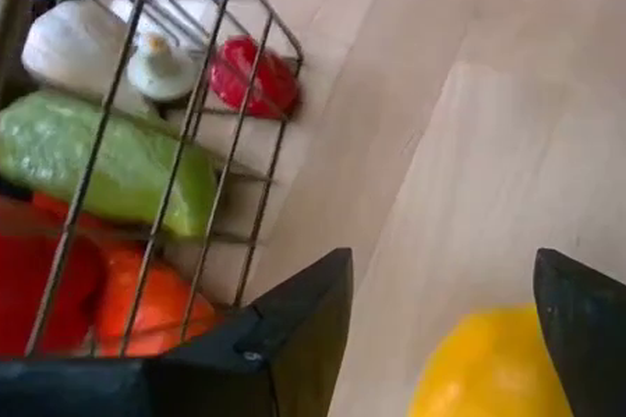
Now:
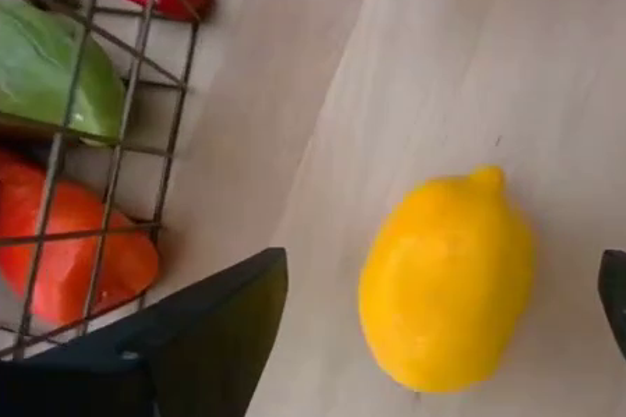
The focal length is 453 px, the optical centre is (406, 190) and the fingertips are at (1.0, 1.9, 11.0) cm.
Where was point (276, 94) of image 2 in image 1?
[352, 187]
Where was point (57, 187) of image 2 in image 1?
[153, 275]
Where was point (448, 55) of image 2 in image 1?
[522, 148]
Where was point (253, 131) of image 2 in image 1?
[328, 223]
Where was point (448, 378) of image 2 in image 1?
out of view
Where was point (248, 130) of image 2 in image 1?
[324, 222]
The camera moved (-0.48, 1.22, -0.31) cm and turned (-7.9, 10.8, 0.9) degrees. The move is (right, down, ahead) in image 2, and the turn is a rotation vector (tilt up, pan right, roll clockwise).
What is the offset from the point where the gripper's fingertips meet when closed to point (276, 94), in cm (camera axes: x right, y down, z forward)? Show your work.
Same point in image 1: (352, 187)
Lens distortion: small
Without the rotation = (352, 187) rotated by (7.9, -10.8, -0.9) degrees = (261, 124)
Shift in y = 124 - 94 = 30 px
Pixels from centre = 124 - 190 = -66 px
Depth = (focal length * move down - pixels from centre * move ahead) / shift = (453 * 1.22 - (-66) * (-0.31)) / 30 = (552.66 - 20.46) / 30 = 532.2 / 30 = 17.7 cm
Right of the camera = (x - centre x) * depth / focal length = (276 - 406) * 17.7 / 453 = -5.1 cm
Down from the camera = (y - centre y) * depth / focal length = (94 - 190) * 17.7 / 453 = -3.8 cm
Offset = (right, down, depth) - fingertips = (-5.1, -3.8, 17.7) - (1.0, 1.9, 11.0) = (-6.1, -5.7, 6.7) cm
Between the fingers? no
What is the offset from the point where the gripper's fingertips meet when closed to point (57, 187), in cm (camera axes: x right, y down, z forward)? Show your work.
Same point in image 1: (153, 275)
Lens distortion: small
Without the rotation = (153, 275) rotated by (7.9, -10.8, -0.9) degrees = (34, 224)
Shift in y = 224 - 187 = 37 px
Pixels from centre = 224 - 190 = 34 px
Depth = (focal length * move down - pixels from centre * move ahead) / shift = (453 * 1.22 - 34 * (-0.31)) / 37 = (552.66 - (-10.54)) / 37 = 563.2 / 37 = 15.2 cm
Right of the camera ~ -11.9 cm
Down from the camera ~ -0.1 cm
Offset = (right, down, depth) - fingertips = (-11.9, -0.1, 15.2) - (1.0, 1.9, 11.0) = (-12.9, -2.0, 4.2) cm
Between the fingers? no
